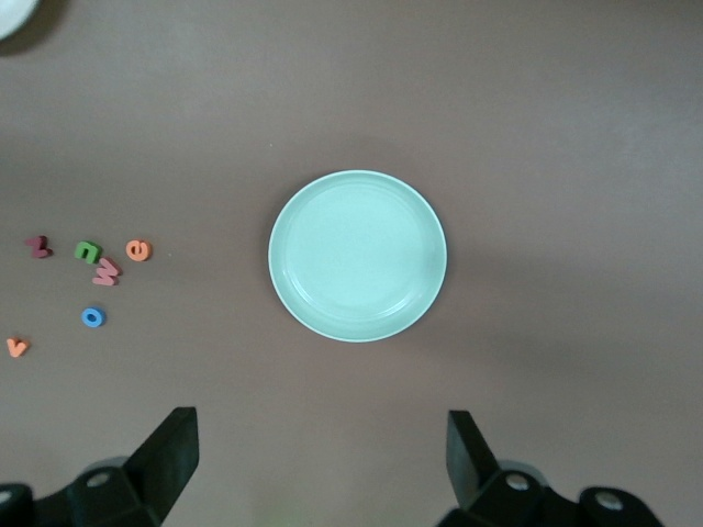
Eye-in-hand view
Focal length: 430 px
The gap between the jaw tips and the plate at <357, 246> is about 33.8 centimeters.
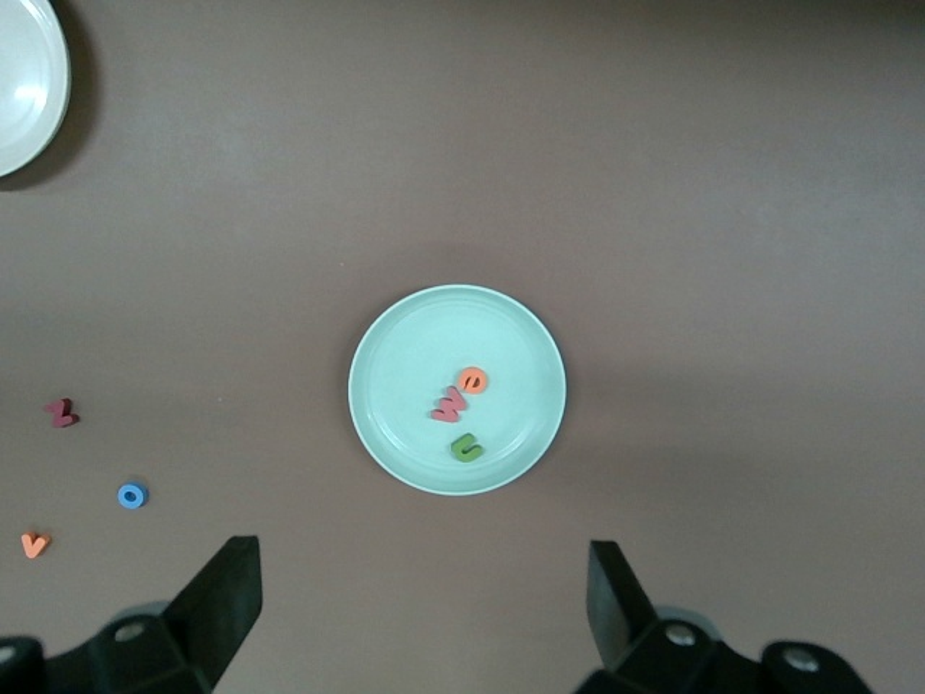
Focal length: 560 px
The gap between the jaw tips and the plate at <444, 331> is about 36.4 centimeters.
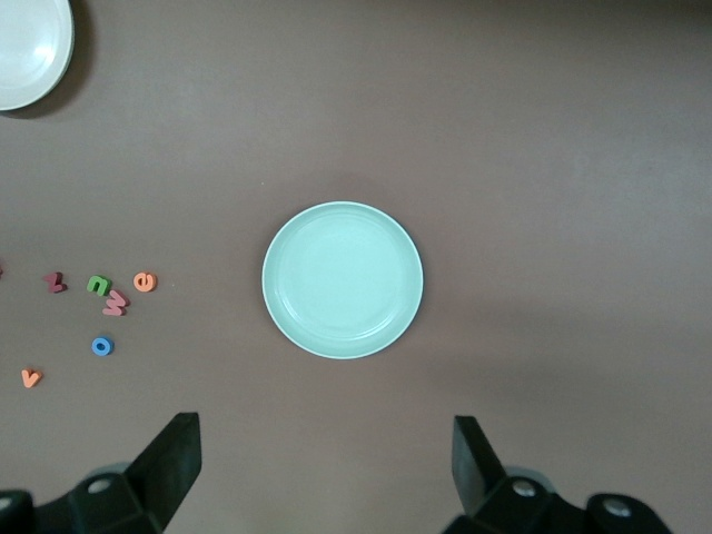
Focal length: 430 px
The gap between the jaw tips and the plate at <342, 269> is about 39.0 centimeters.
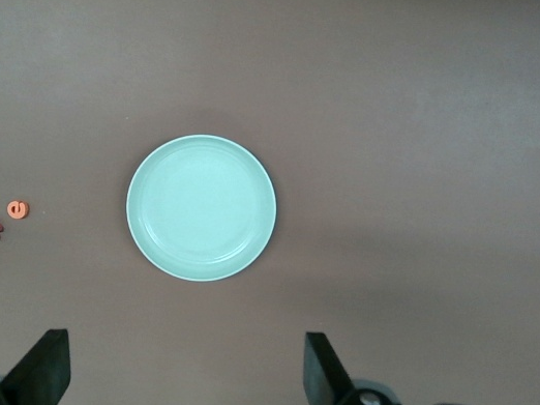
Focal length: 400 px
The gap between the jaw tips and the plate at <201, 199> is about 39.1 centimeters.
